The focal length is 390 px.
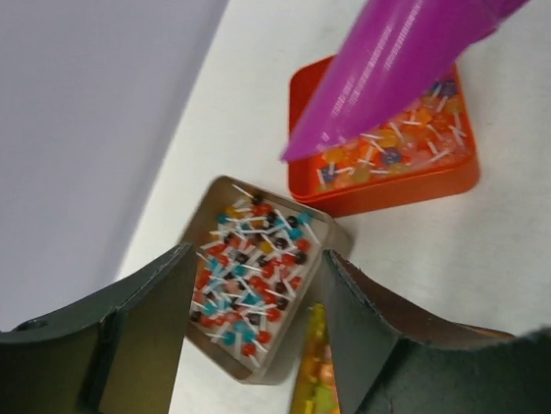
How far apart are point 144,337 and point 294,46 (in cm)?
56.9

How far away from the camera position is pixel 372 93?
0.162 metres

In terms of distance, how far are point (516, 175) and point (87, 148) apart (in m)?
0.535

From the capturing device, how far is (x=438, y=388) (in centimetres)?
5.1

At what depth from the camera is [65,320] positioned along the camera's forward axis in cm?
7.6

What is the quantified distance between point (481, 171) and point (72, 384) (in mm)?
399

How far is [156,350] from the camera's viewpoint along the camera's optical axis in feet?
0.332

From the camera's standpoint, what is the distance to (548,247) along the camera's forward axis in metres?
0.324

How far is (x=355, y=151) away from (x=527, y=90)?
7.05 inches

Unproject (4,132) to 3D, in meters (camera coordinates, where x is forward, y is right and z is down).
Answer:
(0.462, -0.331, -0.090)

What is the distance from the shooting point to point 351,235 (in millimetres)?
420

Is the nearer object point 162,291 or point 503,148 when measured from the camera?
point 162,291

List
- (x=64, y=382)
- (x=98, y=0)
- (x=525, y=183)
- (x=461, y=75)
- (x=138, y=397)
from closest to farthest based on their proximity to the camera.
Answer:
1. (x=64, y=382)
2. (x=138, y=397)
3. (x=525, y=183)
4. (x=461, y=75)
5. (x=98, y=0)

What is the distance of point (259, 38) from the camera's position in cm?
63.9

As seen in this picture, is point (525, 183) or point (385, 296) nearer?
point (385, 296)

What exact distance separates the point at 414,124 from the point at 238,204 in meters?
0.236

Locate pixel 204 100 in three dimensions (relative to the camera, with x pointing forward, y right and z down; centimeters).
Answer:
(65.0, -12.0, -17.9)

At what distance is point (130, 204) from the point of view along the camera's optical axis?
0.622m

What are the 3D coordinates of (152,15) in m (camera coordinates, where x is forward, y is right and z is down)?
(0.621, -0.200, -0.311)

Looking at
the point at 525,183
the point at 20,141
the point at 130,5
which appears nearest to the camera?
the point at 525,183

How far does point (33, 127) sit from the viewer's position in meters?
0.490

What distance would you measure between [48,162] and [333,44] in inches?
16.69
